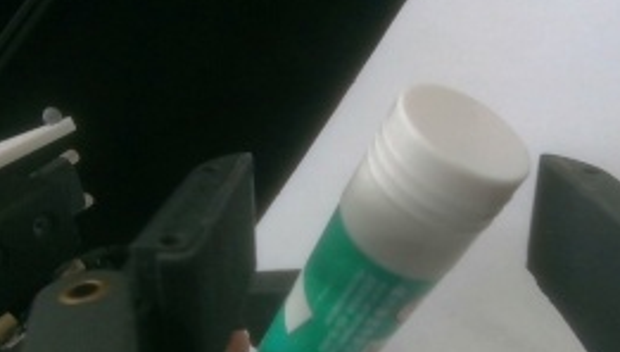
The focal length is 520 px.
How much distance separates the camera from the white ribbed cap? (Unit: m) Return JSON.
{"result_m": 0.086}
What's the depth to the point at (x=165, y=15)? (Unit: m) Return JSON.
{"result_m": 1.110}
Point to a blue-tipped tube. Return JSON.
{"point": null}
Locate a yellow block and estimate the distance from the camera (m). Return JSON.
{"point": null, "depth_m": null}
